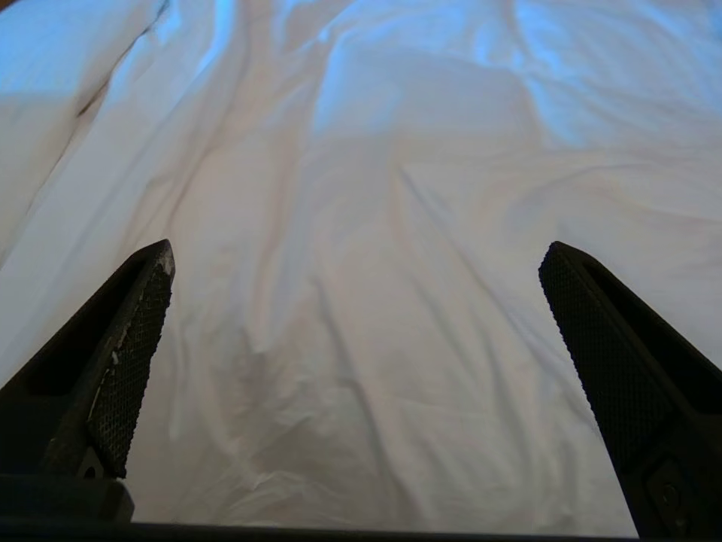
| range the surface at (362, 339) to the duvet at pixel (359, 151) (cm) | 22.1 |
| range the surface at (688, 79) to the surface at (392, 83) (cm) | 51.2 |
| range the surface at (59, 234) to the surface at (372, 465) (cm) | 35.0 |
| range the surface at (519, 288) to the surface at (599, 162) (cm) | 21.8 |
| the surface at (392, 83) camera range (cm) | 65.5 |
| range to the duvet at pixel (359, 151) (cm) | 54.7 |
